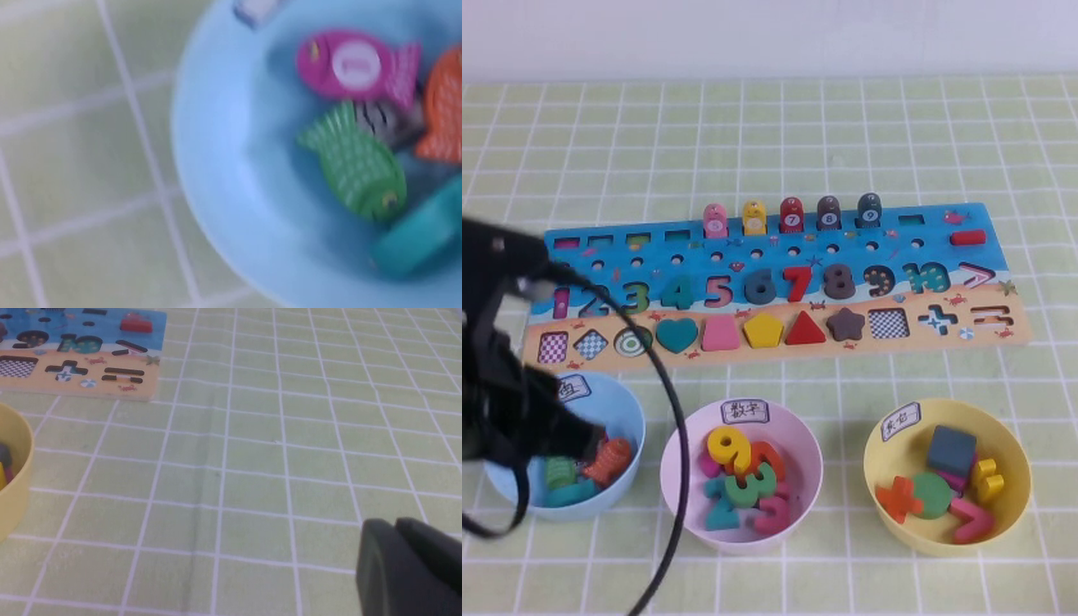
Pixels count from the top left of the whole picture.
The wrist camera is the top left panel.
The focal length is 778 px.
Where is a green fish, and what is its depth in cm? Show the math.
Position in the image: (357, 164)
Edge pixels: (321, 117), (395, 216)
Span in the image = sqrt((395 - 321)^2 + (216 - 117)^2) = 124 px
Physical span: about 3.9 cm
Depth = focal length * physical span / span in the image = 778 * 3.9 / 124 = 24.5 cm
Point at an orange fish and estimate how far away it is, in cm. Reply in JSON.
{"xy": [460, 104], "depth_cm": 24.4}
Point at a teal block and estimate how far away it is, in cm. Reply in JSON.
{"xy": [427, 226], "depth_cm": 23.1}
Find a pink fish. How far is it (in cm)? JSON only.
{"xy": [357, 66], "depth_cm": 24.7}
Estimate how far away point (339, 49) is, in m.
0.248
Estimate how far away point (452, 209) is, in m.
0.231
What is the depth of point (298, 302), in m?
0.211
